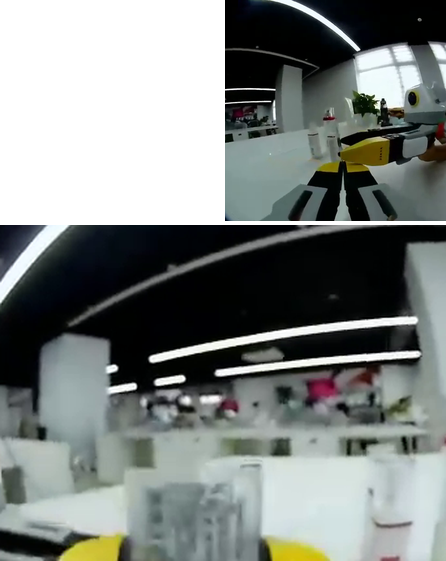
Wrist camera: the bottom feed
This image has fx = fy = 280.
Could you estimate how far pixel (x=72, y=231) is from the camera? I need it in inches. 94.1 inches
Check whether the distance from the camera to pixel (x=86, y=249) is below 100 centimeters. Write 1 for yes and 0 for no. 0
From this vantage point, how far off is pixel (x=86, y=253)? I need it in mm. 2773 millimeters
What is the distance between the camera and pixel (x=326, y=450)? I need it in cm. 224.1 centimeters
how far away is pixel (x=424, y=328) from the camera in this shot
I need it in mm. 2265 millimeters
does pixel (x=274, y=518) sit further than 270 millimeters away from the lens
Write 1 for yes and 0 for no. 1
